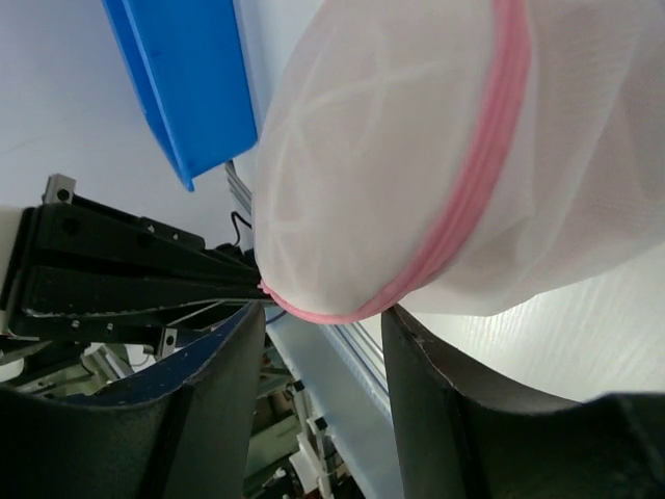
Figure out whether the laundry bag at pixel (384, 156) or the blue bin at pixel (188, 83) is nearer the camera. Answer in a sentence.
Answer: The laundry bag is the nearer one.
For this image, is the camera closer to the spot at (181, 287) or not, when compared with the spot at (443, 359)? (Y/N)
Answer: N.
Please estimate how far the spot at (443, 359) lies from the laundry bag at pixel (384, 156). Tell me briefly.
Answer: ~6.8 cm
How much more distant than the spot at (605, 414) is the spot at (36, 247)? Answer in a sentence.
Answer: The spot at (36, 247) is 14.1 cm farther back.
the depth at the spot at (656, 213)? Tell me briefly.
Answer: 16.4 cm or so.
